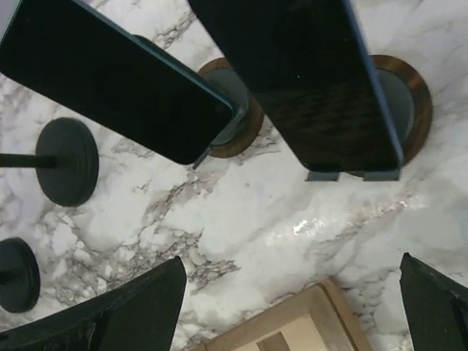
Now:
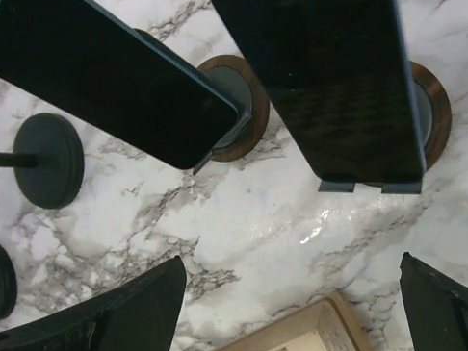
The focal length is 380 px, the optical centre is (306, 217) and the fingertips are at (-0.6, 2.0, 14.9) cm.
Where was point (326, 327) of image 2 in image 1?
[318, 312]
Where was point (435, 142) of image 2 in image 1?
[417, 133]
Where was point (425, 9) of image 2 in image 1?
[405, 7]
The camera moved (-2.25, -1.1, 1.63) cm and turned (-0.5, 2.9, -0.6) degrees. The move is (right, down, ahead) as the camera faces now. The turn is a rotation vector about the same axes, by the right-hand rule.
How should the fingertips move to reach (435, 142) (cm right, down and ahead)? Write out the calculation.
Match in image 1: (417, 133)
Lens distortion: small
Corrected for the turn = (417, 133) rotated by (0.5, -2.9, 0.6) degrees = (397, 132)
Shift in x = 397 - 435 = -38 px
Pixels from centre = 397 - 306 = 91 px
Depth = (focal length * move right - pixels from centre * move ahead) / shift = (380 * (-2.25) - 91 * 1.63) / (-38) = (-855 - 148.33) / (-38) = -1003.33 / (-38) = 26.4 cm
Right of the camera = (x - centre x) * depth / focal length = (435 - 306) * 26.4 / 380 = 9.0 cm
Down from the camera = (y - centre y) * depth / focal length = (142 - 217) * 26.4 / 380 = -5.2 cm
Offset = (right, down, depth) - fingertips = (9.0, -5.2, 26.4) - (-0.6, 2.0, 14.9) = (9.6, -7.2, 11.5) cm
Would closing now pinch that exact spot? no
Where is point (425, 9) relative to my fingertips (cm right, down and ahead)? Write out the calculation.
Match in image 1: (405, 7)
Lens distortion: small
Corrected for the turn = (405, 7) rotated by (0.5, -2.9, 0.6) degrees = (387, 6)
Shift in x = 387 - 425 = -38 px
Pixels from centre = 387 - 306 = 81 px
Depth = (focal length * move right - pixels from centre * move ahead) / shift = (380 * (-2.25) - 81 * 1.63) / (-38) = (-855 - 132.03) / (-38) = -987.03 / (-38) = 26.0 cm
Right of the camera ≈ 8.2 cm
Down from the camera ≈ -14.5 cm
Offset = (right, down, depth) - fingertips = (8.2, -14.5, 26.0) - (-0.6, 2.0, 14.9) = (8.8, -16.5, 11.1) cm
Would closing now pinch that exact spot? no
